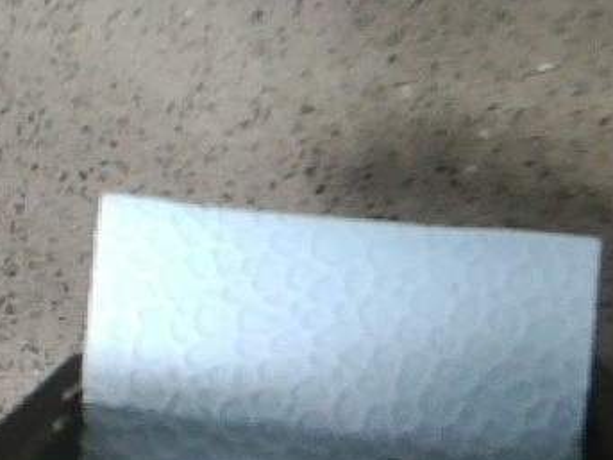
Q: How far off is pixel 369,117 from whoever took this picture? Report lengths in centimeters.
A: Somewhere near 22.3 centimeters.
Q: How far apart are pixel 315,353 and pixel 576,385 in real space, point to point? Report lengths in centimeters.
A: Best guess: 3.0 centimeters.
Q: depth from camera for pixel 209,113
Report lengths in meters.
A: Looks like 0.226 meters.
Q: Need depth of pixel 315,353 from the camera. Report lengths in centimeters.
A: 10.2 centimeters from the camera.
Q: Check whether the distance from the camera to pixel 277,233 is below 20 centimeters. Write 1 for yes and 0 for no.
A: 1
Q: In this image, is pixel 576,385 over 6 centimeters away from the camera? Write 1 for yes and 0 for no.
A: 1
